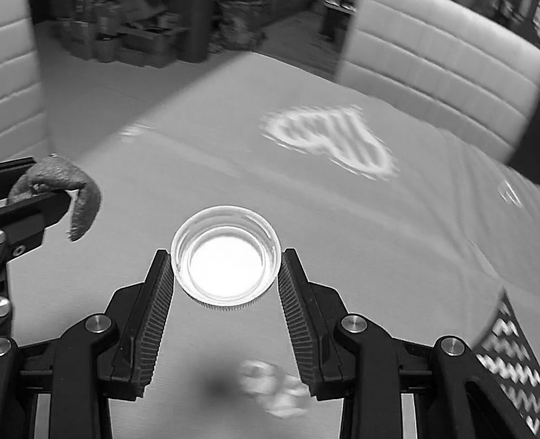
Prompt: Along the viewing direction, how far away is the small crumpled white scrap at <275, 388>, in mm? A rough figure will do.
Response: ~202 mm

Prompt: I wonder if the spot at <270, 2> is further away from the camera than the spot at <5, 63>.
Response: yep

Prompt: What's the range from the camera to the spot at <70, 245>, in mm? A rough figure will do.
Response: ~235 mm

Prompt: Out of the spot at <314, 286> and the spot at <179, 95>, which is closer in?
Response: the spot at <314, 286>

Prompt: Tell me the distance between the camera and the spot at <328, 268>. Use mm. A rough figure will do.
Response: ~274 mm

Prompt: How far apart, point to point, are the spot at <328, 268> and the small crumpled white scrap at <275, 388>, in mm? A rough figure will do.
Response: ~109 mm

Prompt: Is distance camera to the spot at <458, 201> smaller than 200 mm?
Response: nope

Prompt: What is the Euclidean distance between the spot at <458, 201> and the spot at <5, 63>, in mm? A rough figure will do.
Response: ~718 mm

